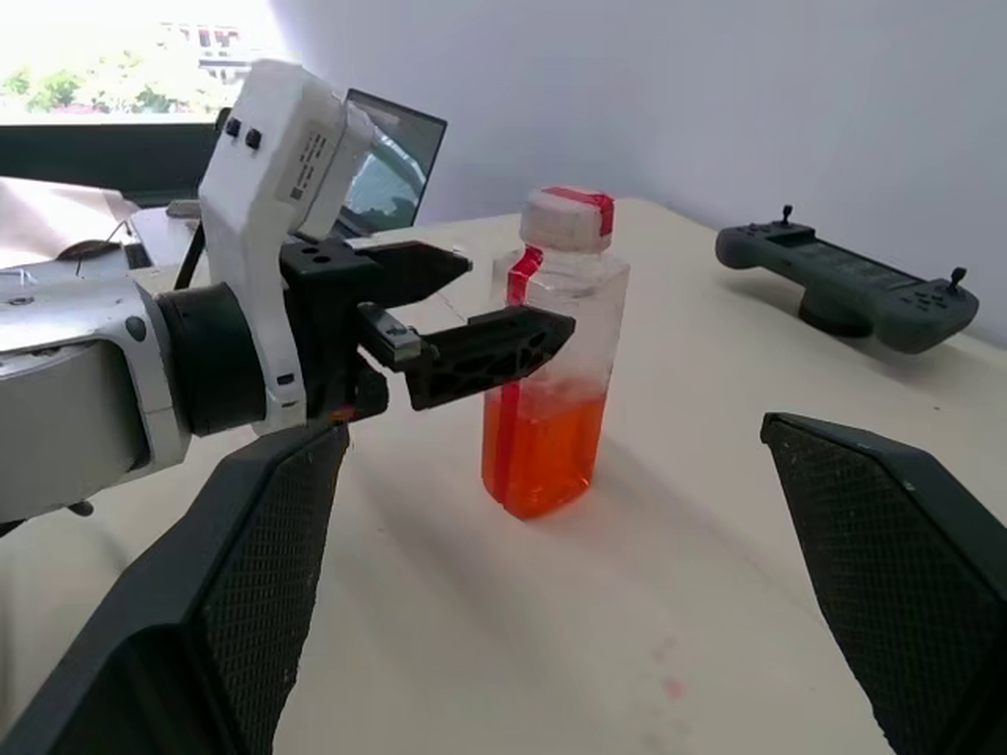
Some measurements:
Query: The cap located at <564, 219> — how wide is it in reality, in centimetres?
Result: 3.9 cm
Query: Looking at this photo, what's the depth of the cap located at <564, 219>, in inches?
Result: 10.1 in
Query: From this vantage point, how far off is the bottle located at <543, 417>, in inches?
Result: 11.6 in
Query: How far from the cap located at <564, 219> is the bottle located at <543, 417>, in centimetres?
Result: 9.2 cm
